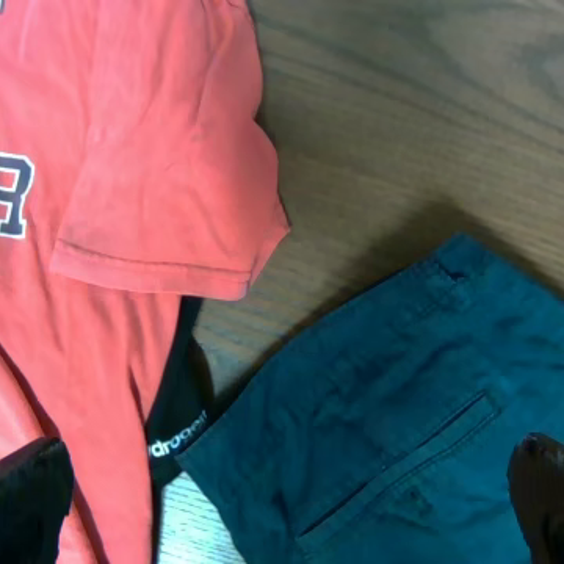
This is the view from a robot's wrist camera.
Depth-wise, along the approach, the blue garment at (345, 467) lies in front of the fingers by 0.15 metres.
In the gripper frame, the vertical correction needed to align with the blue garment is 0.15 metres down.
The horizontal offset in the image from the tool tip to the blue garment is 0.03 metres right.
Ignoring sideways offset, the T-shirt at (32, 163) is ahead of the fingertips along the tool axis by 0.23 metres.
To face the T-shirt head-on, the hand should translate 0.15 metres left and 0.00 metres up.
